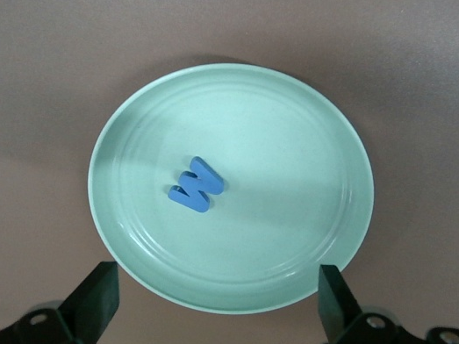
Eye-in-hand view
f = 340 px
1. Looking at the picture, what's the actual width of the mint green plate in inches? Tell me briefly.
Best guess: 7.7in.
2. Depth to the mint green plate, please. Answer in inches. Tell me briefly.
Maybe 10.4in.
